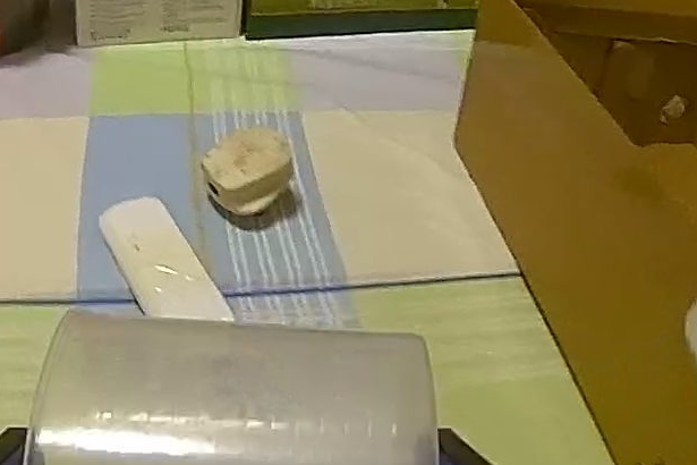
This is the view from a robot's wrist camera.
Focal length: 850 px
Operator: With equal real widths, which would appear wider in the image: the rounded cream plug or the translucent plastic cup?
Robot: The translucent plastic cup.
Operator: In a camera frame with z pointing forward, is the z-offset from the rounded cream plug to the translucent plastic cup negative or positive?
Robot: Negative.
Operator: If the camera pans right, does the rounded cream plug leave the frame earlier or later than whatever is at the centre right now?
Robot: Earlier.
